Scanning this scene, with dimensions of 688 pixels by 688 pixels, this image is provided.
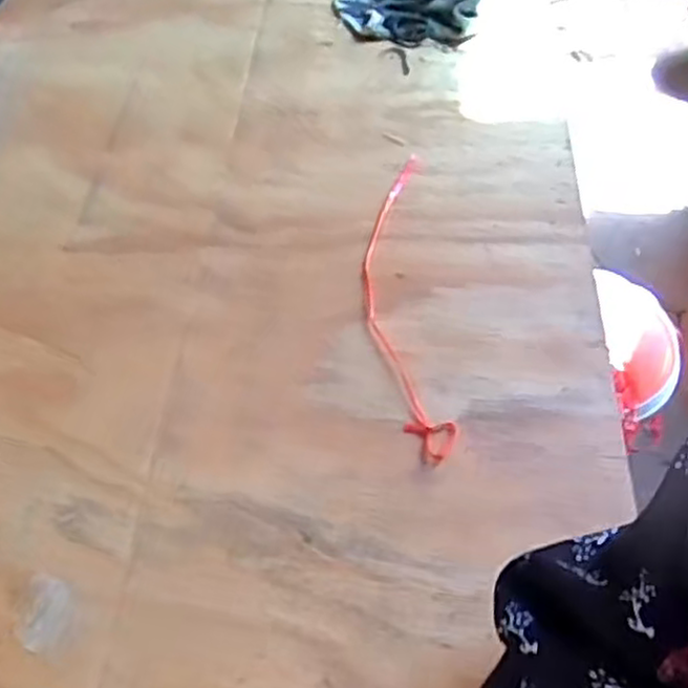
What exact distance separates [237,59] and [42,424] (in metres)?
0.452

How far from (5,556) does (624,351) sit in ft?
2.949

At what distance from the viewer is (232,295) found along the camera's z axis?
0.614 metres

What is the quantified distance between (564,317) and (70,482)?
364mm

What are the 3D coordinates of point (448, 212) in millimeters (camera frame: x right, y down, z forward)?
(89, -112, 659)

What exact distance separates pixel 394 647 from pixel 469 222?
0.351 metres

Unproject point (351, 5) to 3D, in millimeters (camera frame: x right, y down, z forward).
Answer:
(9, -380, 868)

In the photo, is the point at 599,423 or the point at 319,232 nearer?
the point at 599,423

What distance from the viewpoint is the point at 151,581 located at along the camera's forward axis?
0.472m

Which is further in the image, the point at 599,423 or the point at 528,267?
the point at 528,267

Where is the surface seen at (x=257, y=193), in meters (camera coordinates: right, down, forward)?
(-0.075, -0.132, 0.686)

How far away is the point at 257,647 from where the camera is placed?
17.57 inches

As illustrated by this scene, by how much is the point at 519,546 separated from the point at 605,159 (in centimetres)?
148.4

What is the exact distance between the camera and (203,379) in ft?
1.842

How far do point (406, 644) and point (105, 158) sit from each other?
509mm

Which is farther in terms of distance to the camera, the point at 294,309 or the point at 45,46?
the point at 45,46

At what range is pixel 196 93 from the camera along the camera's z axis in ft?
2.569

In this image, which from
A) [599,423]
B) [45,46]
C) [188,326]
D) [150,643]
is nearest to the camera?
[150,643]

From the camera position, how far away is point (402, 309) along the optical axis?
59.0 cm

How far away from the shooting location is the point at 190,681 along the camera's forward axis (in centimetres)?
43.8

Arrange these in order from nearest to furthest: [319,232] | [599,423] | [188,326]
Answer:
[599,423] < [188,326] < [319,232]

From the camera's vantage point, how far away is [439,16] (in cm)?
81.5

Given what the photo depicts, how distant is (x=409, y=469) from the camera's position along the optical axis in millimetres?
509
